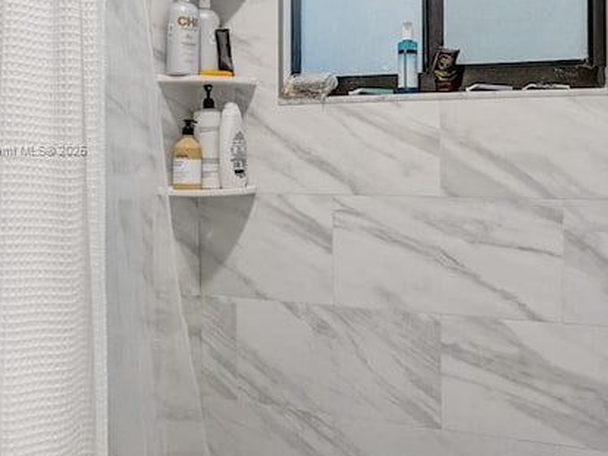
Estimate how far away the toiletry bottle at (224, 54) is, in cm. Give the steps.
Edges: (221, 25), (226, 75)
Actual size ≈ 14.0 cm
Apparent size = √((226 - 221)² + (75 - 25)²) = 50 px
Focal length ≈ 720 px
Depth = focal length × actual size / apparent size = 720 × 14.0 / 50 = 201.6 cm
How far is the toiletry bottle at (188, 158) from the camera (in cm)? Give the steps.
Edges: (186, 118), (186, 190)
Actual size ≈ 19.4 cm
Apparent size = 190 - 118 = 72 px
Depth = focal length × actual size / apparent size = 720 × 19.4 / 72 = 194.0 cm
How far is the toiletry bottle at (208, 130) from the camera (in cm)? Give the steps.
Edges: (208, 84), (207, 189)
Actual size ≈ 29.2 cm
Apparent size = √((208 - 207)² + (189 - 84)²) = 105 px
Depth = focal length × actual size / apparent size = 720 × 29.2 / 105 = 200.2 cm
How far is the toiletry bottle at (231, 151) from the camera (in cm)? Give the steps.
Edges: (233, 102), (233, 189)
Actual size ≈ 24.3 cm
Apparent size = 189 - 102 = 87 px
Depth = focal length × actual size / apparent size = 720 × 24.3 / 87 = 201.1 cm
